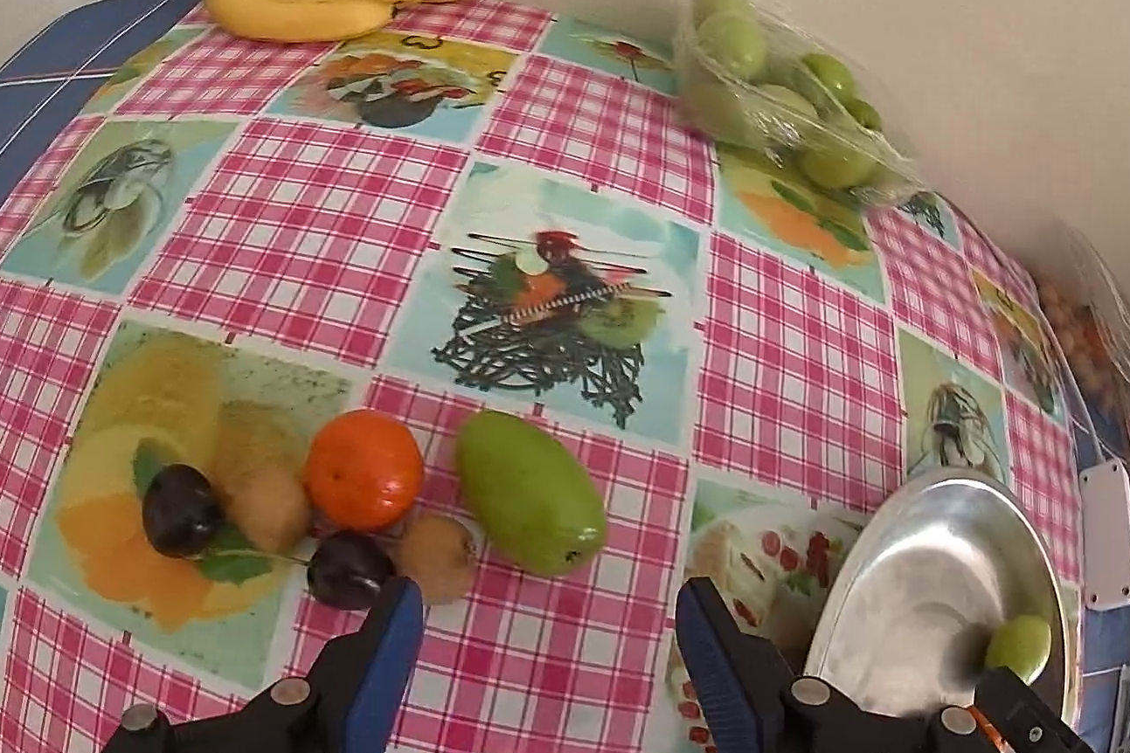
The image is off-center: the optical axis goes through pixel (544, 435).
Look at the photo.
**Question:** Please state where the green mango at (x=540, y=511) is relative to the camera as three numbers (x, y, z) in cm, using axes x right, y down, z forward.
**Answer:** -0.2, 1.7, 15.4

